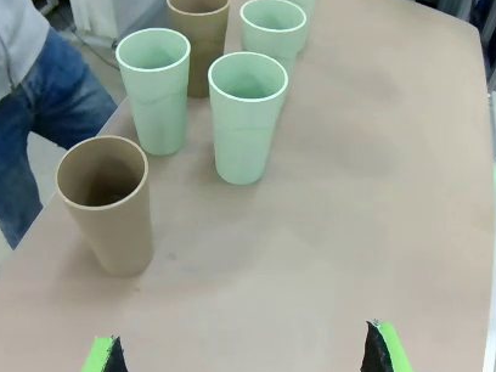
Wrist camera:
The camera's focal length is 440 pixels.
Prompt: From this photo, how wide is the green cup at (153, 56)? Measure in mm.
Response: 73 mm

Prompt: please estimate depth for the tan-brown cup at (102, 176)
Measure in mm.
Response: 452 mm

